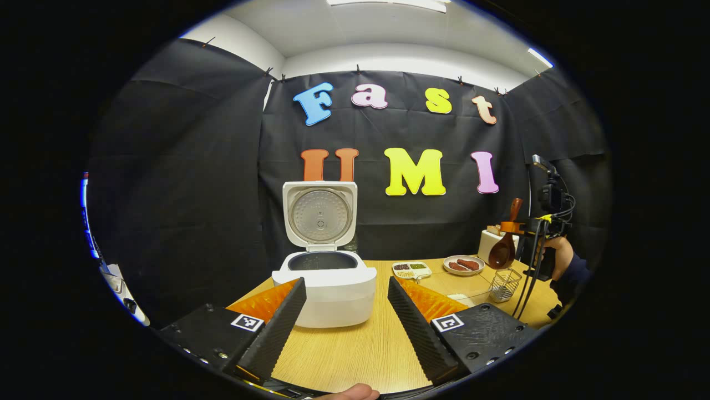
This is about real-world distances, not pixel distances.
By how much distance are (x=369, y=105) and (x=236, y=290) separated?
1378mm

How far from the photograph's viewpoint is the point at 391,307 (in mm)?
414

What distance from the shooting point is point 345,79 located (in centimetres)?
90.0

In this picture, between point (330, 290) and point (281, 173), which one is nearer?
point (330, 290)

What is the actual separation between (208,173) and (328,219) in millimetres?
610

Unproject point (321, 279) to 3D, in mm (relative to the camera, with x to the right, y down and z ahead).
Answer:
(-64, 172, 315)

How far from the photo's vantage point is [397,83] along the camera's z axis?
874 millimetres

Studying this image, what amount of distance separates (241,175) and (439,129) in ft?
3.676

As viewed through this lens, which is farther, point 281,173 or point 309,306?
point 281,173

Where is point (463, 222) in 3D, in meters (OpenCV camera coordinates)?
(0.604, 0.129, 0.845)

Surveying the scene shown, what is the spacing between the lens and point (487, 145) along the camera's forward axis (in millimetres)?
789

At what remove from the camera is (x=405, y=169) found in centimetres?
89.4

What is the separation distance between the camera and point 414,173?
0.889 metres

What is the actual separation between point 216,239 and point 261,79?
43.94 inches

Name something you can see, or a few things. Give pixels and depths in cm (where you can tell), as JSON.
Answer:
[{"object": "wooden table", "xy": [355, 350]}, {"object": "clear bowl", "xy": [452, 284]}, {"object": "wire chopstick holder", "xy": [505, 284]}, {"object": "wooden spoon", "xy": [503, 250]}, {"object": "white rice cooker", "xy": [324, 286], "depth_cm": 29.5}]

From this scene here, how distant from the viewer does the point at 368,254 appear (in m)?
0.899

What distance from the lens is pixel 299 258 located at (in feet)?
1.656

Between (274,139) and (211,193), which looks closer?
(211,193)
